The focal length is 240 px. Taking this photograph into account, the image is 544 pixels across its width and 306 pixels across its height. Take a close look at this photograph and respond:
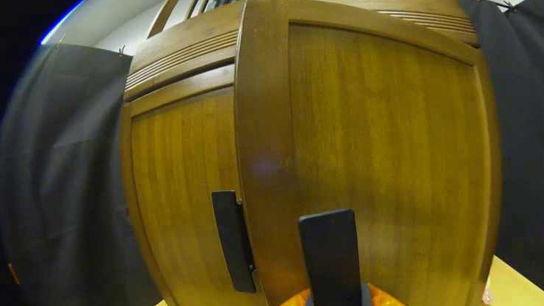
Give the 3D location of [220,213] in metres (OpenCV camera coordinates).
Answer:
(-0.062, 0.076, 0.262)

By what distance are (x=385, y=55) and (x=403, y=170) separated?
11.1 cm

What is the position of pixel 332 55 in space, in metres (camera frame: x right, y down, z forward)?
(0.039, -0.083, 0.158)

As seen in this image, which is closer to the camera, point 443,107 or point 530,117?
point 443,107

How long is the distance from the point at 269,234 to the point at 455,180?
0.603 feet

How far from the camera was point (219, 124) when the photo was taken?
297mm

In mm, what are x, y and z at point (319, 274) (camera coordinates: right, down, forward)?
(22, 72, 107)

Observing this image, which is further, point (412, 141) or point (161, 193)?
point (161, 193)

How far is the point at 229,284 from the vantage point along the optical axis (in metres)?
0.298

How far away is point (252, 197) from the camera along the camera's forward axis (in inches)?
5.16

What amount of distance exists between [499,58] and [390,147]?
987mm

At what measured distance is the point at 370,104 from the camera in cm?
16.1

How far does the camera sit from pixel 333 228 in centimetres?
11.3

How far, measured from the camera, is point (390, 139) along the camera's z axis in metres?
0.162

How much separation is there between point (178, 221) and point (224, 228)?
4.19 inches

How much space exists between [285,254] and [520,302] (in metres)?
0.698

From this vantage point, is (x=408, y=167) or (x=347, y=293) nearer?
(x=347, y=293)

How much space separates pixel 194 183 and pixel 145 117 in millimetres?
153

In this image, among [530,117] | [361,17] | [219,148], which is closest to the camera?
[361,17]

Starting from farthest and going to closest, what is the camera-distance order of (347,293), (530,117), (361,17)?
(530,117) → (361,17) → (347,293)

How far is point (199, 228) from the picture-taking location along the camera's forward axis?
310 millimetres

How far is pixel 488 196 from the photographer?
171 millimetres

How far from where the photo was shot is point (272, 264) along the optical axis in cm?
12.8
